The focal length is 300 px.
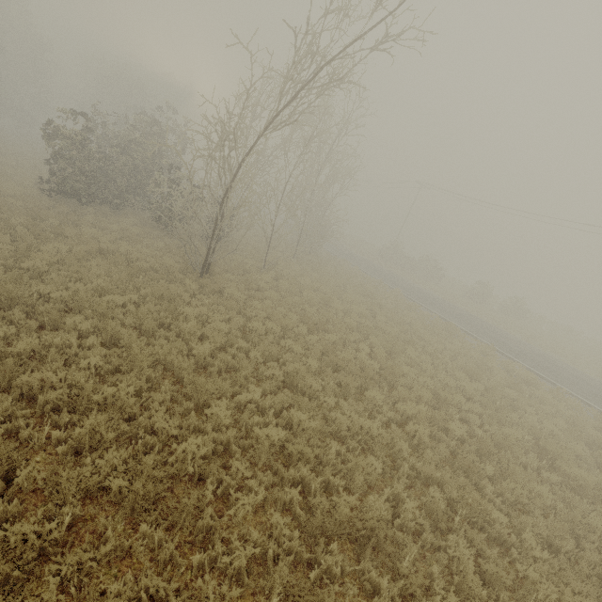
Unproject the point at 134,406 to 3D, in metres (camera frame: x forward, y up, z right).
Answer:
(5.55, -1.95, -3.06)

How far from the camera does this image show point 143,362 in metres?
6.52

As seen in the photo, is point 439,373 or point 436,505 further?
point 439,373

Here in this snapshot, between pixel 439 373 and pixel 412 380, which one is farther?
pixel 439 373

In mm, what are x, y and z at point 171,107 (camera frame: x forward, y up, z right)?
(23516, 15101, -10104)

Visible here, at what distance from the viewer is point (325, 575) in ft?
14.3

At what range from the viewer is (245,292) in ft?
44.4

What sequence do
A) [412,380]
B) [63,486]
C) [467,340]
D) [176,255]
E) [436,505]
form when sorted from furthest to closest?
1. [467,340]
2. [176,255]
3. [412,380]
4. [436,505]
5. [63,486]

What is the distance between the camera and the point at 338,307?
15320 millimetres

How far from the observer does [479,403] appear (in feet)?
35.0

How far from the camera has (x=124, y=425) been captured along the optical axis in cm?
498

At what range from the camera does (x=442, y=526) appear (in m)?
5.29

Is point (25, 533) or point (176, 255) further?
point (176, 255)

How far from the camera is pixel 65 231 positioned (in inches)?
484

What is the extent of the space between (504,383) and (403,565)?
451 inches

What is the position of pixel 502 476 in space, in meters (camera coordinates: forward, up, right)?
(7.88, -4.59, 5.28)

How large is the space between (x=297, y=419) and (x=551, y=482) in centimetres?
714

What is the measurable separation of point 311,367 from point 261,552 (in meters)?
5.09

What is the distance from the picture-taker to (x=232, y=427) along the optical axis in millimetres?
6391

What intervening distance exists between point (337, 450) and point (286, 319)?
527 centimetres

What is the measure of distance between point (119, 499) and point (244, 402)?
2.87m

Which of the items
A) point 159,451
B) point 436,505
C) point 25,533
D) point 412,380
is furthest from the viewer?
point 412,380

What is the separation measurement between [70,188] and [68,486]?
17.1 metres
